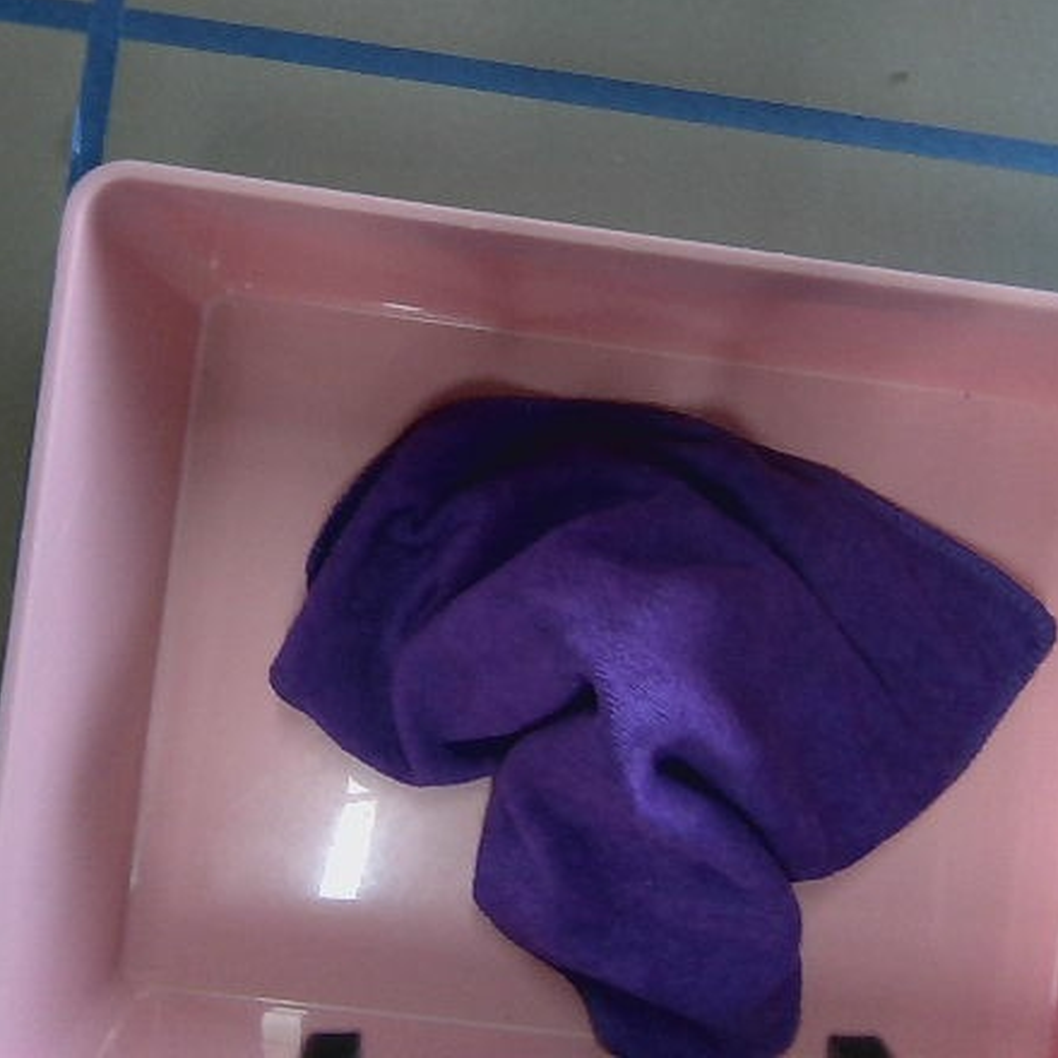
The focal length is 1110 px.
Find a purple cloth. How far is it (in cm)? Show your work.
Location: (717, 667)
Opposite edges: (339, 503), (867, 851)
Span in the image = sqrt((867 - 339)^2 + (851 - 503)^2) = 632 px
Real span ≈ 19.0 cm
Depth = focal length * real span / span in the image = 1110 * 19.0 / 632 = 33.4 cm
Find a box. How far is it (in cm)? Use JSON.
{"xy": [203, 888], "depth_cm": 34.8}
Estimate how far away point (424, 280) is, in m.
0.321
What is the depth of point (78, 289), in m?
0.253
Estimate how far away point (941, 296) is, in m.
0.282
